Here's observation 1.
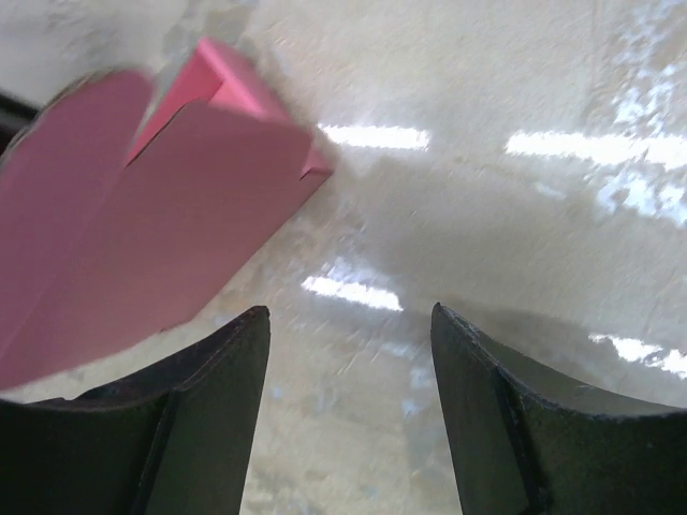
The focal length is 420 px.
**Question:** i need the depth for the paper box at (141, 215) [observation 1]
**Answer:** 5.0in

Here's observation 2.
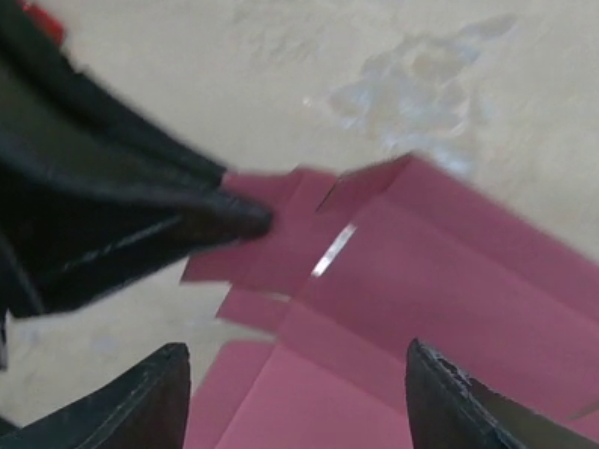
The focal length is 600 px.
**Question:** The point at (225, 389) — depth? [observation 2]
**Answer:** 13.0in

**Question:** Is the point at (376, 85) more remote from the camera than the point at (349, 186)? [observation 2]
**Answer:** yes

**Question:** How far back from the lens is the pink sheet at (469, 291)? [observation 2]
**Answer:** 8.7in

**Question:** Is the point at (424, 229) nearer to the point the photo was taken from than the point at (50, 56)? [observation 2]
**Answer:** no

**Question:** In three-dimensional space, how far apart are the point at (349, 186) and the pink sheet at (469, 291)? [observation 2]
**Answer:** 2.5in

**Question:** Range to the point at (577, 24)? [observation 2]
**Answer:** 13.4in

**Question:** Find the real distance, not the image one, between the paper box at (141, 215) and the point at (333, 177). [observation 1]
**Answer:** 3.7in

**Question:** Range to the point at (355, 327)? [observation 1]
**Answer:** 8.0in

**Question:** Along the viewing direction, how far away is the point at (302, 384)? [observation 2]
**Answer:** 12.5in

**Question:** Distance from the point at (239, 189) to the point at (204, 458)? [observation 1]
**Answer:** 3.8in

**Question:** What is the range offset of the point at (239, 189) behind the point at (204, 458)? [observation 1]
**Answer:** 2.7in

